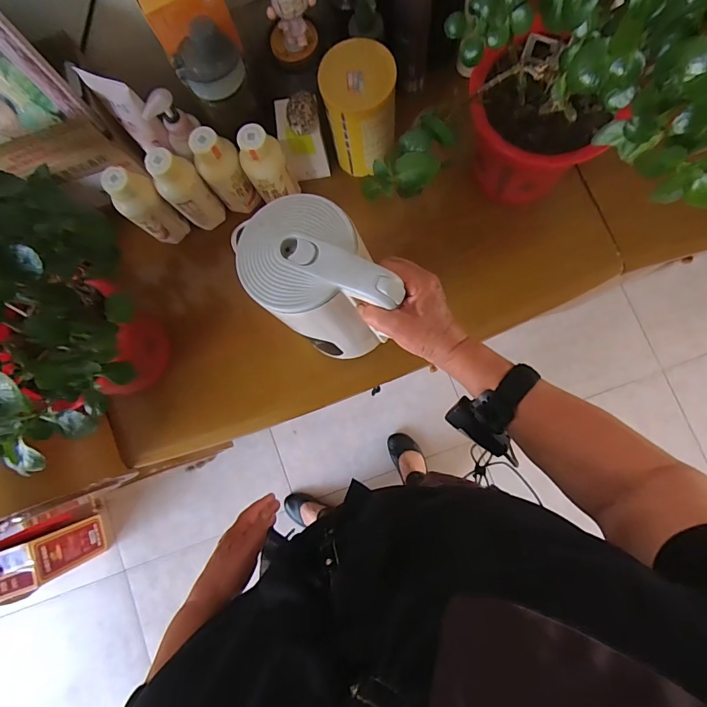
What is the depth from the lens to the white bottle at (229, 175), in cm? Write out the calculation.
Edges: (193, 130), (256, 210)
Physical size across the line of sight ~ 15.2 cm
Apparent size = sqrt((256 - 193)**2 + (210 - 130)**2) = 102 px
Focal length ~ 410 px
Distance = focal length * physical size / apparent size = 410 * 15.2 / 102 = 61.1 cm
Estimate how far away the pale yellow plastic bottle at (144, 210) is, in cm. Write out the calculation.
Edges: (109, 166), (177, 244)
Physical size across the line of sight ~ 15.6 cm
Apparent size = sqrt((177 - 109)**2 + (244 - 166)**2) = 103 px
Distance = focal length * physical size / apparent size = 410 * 15.6 / 103 = 62.1 cm
